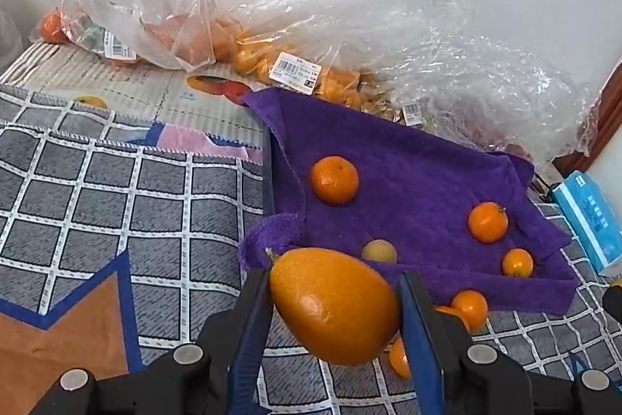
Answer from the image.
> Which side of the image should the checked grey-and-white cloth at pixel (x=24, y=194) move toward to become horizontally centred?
Right.
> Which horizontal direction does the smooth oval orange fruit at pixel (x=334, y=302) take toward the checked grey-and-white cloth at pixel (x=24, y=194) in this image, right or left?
Left.
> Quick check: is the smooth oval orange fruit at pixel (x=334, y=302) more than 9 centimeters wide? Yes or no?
No.
